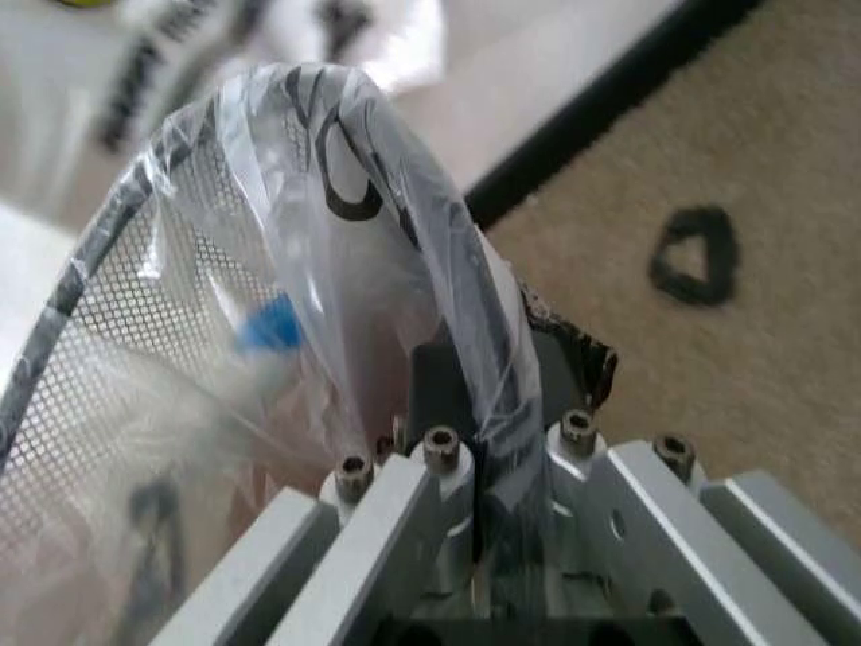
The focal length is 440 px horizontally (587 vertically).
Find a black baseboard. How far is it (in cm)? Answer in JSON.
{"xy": [674, 43], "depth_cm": 36.5}
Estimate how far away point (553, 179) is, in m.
0.438
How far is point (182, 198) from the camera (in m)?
0.165
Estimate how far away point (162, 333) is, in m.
0.188
